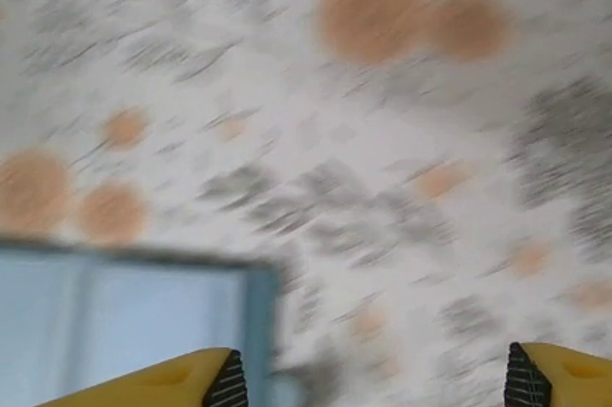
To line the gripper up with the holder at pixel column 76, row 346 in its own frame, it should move 12.0 centimetres left and 9.7 centimetres down.
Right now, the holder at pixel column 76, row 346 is 18.8 centimetres from the gripper tips.
